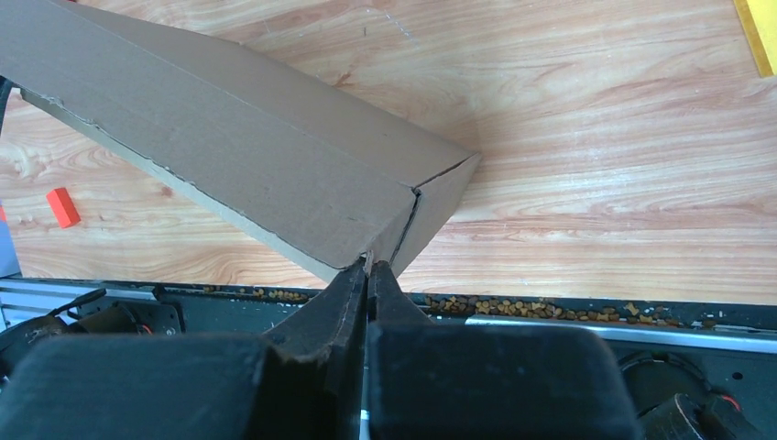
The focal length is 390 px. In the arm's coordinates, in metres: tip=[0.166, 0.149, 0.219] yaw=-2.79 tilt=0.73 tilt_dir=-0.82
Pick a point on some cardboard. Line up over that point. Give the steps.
Cardboard: pixel (338, 182)
Spot straight below the gripper: (394, 243)
Gap right in the picture ~ -0.018 m
Gap up in the picture ~ 0.029 m
Picture right, in the arm's axes = (cos(yaw), sin(yaw)) = (cos(-2.79), sin(-2.79)) = (-0.939, -0.344)
Picture up, in the arm's axes = (-sin(yaw), cos(yaw)) = (0.344, -0.939)
Move = gap right * picture right + gap up * picture up = -0.018 * (-0.939, -0.344) + 0.029 * (0.344, -0.939) = (0.027, -0.021) m
New position = tip + move = (0.166, 0.149) + (0.027, -0.021) = (0.193, 0.128) m
Length of the move = sqrt(0.027**2 + (-0.021)**2) = 0.034 m
Lined up before the move (within 0.02 m)? 0.034 >= 0.02, so no
